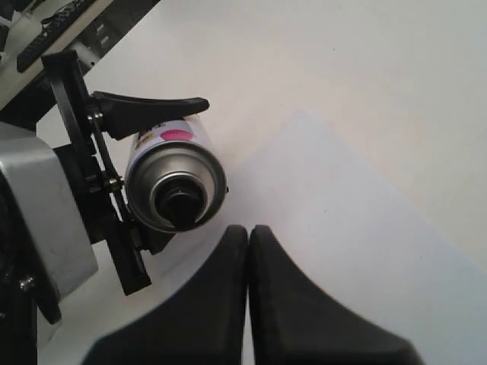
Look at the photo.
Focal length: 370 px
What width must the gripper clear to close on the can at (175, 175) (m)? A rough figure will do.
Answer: 0.06m wide.
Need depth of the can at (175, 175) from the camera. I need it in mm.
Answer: Its depth is about 226mm.
